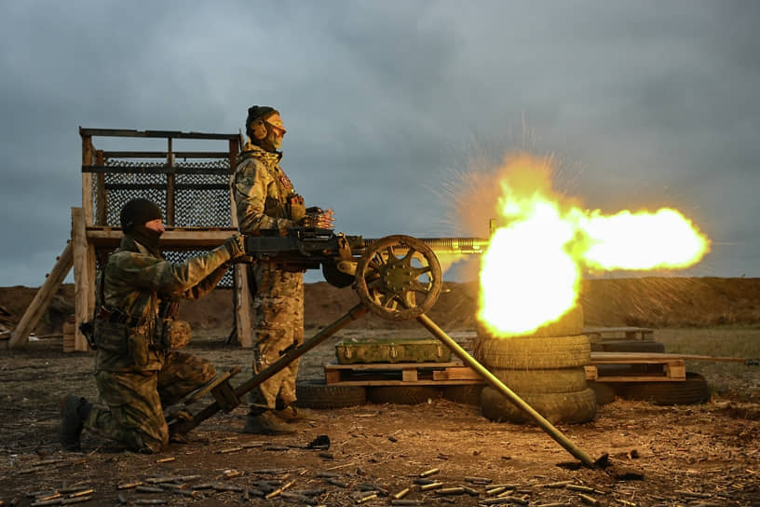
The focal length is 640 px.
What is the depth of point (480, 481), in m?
4.38
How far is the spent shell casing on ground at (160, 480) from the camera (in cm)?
439.8
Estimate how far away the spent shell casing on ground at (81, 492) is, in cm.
419.1
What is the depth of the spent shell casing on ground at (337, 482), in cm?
435.9
